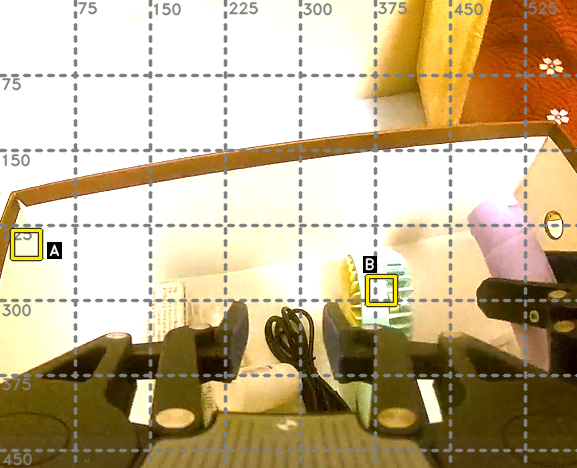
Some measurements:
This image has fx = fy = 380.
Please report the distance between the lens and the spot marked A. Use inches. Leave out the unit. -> 7.1
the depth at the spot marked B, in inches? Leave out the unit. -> 7.7
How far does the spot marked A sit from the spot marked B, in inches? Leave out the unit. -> 7.9
